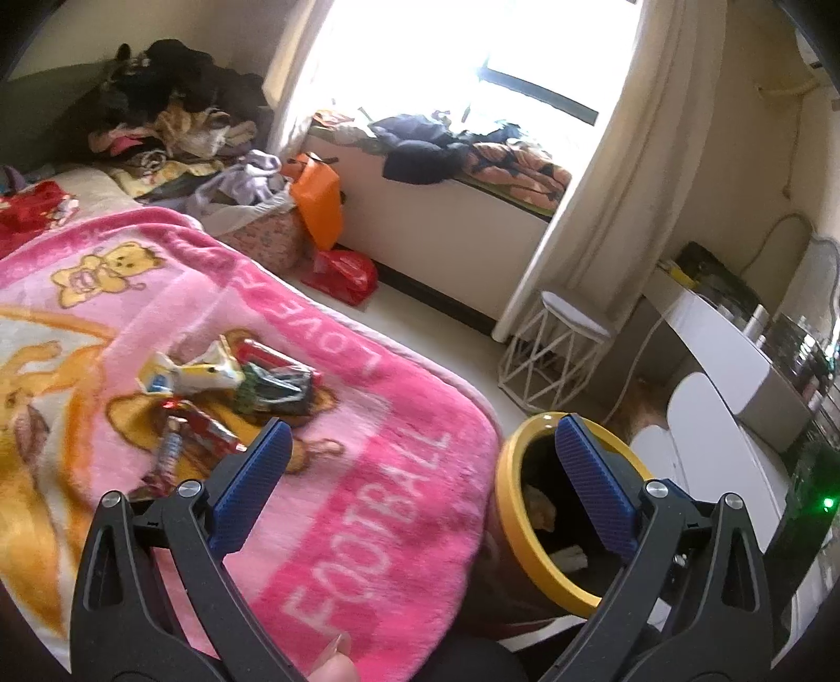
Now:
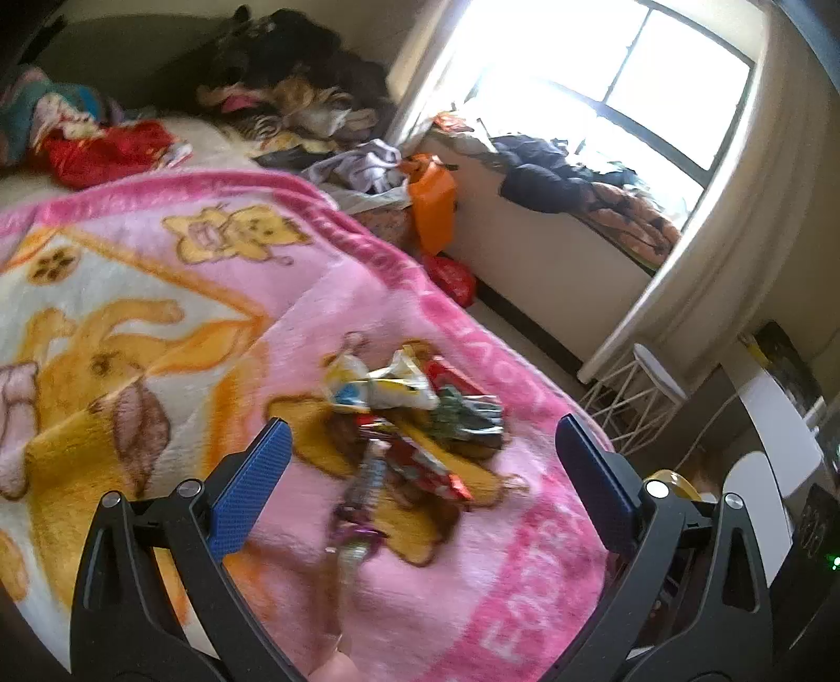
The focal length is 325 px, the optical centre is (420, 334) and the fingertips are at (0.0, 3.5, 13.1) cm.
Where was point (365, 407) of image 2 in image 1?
[170, 392]
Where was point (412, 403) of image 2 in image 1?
[216, 383]
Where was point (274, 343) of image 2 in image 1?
[111, 354]
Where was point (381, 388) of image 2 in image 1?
[186, 374]
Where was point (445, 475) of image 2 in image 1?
[232, 442]
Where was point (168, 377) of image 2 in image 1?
[46, 397]
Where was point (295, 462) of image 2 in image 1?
[123, 444]
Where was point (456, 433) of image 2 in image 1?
[256, 405]
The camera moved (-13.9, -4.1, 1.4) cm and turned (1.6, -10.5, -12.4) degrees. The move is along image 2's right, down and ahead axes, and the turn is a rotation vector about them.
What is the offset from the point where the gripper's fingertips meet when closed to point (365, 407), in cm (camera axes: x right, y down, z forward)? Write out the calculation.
Match in image 1: (170, 392)
Lens distortion: too large to triangulate
Depth ≈ 23.7 cm
Right of the camera ≈ -4.1 cm
Down from the camera ≈ 5.5 cm
From the fingertips = (right, down, depth) - fingertips = (-4.1, 5.5, 23.7) - (0.0, 3.5, 13.1) = (-4.1, 2.0, 10.6) cm
If I closed now, would that point be between the fingertips? no
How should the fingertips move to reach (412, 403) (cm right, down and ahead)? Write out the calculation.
Match in image 1: (216, 383)
Lens distortion: too large to triangulate
Depth ≈ 27.1 cm
Right of the camera = (x - centre x) · depth / focal length = (412 - 420) · 27.1 / 325 = -0.7 cm
Down from the camera = (y - centre y) · depth / focal length = (403 - 334) · 27.1 / 325 = 5.8 cm
From the fingertips = (right, down, depth) - fingertips = (-0.7, 5.8, 27.1) - (0.0, 3.5, 13.1) = (-0.7, 2.3, 14.0) cm
If I closed now, would that point be between the fingertips? no
